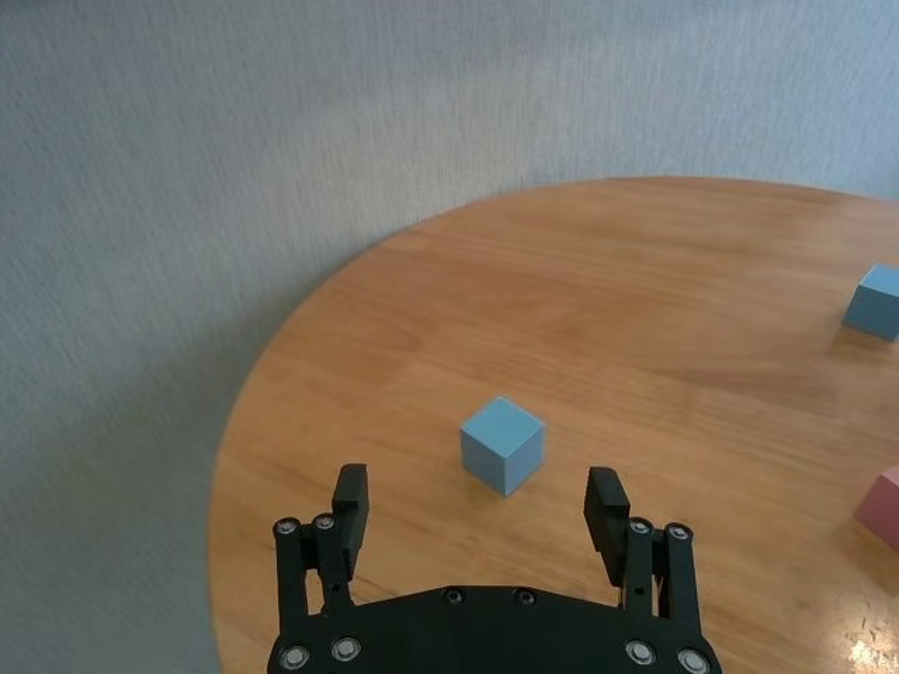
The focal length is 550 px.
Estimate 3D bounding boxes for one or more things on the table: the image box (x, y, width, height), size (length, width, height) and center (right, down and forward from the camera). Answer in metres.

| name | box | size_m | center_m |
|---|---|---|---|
| blue cube | [461, 397, 84, 99] | [0.032, 0.031, 0.031] | [0.027, 0.057, 0.275] |

